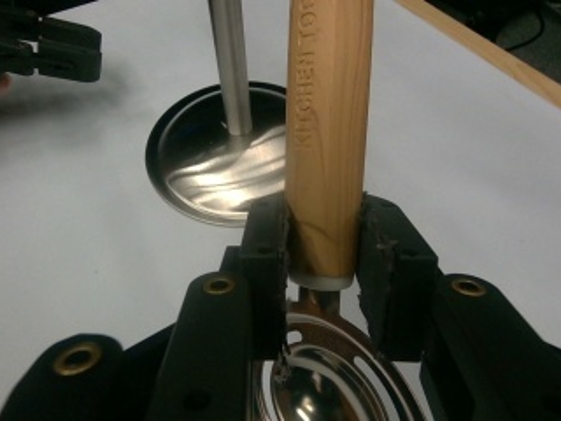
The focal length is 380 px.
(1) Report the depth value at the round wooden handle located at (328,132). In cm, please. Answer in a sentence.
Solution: The estimated depth of the round wooden handle located at (328,132) from the camera is 9.2 cm.
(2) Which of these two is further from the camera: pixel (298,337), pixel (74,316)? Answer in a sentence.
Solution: Comparing pixel (74,316) and pixel (298,337), the more distant object is pixel (74,316).
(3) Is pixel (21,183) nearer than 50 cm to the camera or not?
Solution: Yes.
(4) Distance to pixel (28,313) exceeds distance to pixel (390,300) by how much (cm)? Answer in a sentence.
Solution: From the viewpoint, pixel (28,313) is farther than pixel (390,300) by approximately 15.2 cm.
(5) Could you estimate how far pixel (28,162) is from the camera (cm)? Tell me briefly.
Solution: The distance from the camera to pixel (28,162) is 29.2 cm.
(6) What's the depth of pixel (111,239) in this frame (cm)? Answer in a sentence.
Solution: From the look of it, pixel (111,239) is 25.6 cm from the camera.
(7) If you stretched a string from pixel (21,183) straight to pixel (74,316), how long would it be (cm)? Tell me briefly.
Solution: The estimated distance from pixel (74,316) to pixel (21,183) is 12.0 cm.
